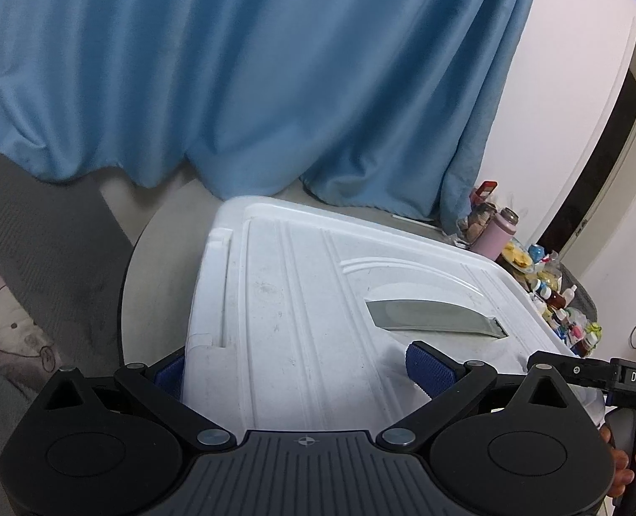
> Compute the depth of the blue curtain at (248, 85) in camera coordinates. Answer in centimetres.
61.0 centimetres.
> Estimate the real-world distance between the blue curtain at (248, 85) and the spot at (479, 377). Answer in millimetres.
702 millimetres.
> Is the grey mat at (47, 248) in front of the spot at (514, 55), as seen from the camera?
Yes.
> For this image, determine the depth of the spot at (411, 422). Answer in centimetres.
6.6 centimetres.
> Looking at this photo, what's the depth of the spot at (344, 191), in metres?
0.803 metres.
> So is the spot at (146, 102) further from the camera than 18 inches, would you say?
Yes.
